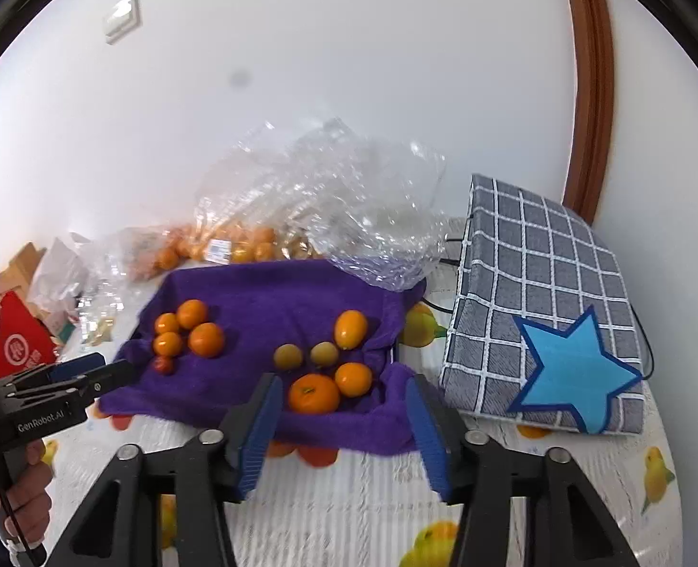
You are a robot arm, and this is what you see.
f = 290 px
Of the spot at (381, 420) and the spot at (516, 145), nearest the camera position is the spot at (381, 420).
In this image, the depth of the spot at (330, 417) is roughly 20.8 cm.
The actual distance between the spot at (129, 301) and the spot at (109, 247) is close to 9.8 cm.
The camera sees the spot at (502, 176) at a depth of 45.5 cm.
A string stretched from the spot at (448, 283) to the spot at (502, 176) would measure 26.6 cm.
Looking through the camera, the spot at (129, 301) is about 39.2 cm away.
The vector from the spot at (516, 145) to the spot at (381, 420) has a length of 48.7 cm.
